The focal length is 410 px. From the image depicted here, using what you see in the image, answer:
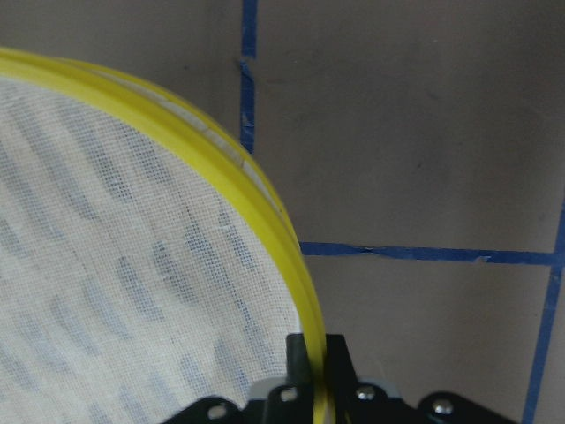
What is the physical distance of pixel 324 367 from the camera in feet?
0.468

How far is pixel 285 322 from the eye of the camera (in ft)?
0.530

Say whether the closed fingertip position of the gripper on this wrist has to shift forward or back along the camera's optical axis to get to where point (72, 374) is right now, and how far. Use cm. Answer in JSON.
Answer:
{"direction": "forward", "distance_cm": 2.2}

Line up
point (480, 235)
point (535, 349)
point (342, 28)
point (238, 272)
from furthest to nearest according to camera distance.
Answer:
1. point (535, 349)
2. point (480, 235)
3. point (342, 28)
4. point (238, 272)

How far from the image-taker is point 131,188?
0.507 feet

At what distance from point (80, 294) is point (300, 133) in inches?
7.04

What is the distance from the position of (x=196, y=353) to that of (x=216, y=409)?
72mm

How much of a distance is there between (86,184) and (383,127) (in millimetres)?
204

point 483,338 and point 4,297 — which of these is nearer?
point 4,297

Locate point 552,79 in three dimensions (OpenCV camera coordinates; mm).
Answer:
(186, -92, 284)

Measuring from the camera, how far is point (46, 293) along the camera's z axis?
171mm

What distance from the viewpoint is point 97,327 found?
176mm

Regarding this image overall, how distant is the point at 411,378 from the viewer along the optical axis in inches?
12.97

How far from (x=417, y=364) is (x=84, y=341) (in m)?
0.252

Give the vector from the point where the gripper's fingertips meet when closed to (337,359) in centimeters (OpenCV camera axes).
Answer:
(0.6, -0.9, -2.3)

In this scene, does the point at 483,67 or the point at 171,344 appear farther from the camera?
the point at 483,67

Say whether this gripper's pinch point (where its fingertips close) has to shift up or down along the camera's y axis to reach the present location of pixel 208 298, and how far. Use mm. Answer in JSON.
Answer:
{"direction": "up", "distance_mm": 23}

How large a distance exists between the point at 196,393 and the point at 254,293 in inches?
2.20

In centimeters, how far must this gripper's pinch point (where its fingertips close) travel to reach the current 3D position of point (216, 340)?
4.2

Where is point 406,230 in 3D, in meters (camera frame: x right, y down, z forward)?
(0.090, 0.014, 0.304)

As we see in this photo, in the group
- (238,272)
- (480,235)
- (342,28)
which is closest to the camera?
(238,272)

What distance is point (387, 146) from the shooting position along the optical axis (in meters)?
0.293

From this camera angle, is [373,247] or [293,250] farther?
[373,247]

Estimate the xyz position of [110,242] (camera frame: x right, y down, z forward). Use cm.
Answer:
(-6.9, 1.2, 16.3)

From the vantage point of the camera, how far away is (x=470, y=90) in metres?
0.285

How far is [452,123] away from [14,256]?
271 mm

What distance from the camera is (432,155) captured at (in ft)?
0.963
